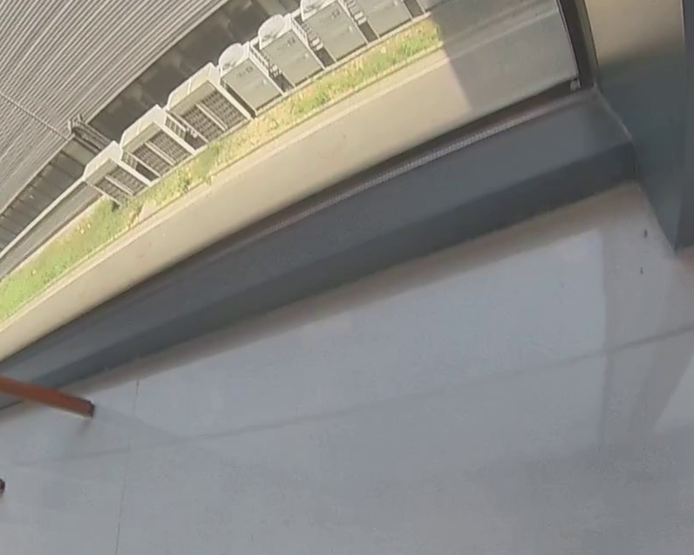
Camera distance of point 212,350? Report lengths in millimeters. Approx. 539 mm.
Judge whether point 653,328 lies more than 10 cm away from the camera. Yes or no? Yes.
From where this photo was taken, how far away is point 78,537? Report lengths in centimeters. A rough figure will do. Approx. 50 cm.
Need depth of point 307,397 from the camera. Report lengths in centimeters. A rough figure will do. Approx. 44 cm.
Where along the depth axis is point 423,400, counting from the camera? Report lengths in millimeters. Approx. 383 mm.
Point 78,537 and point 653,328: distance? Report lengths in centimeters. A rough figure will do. Approx. 71 cm.
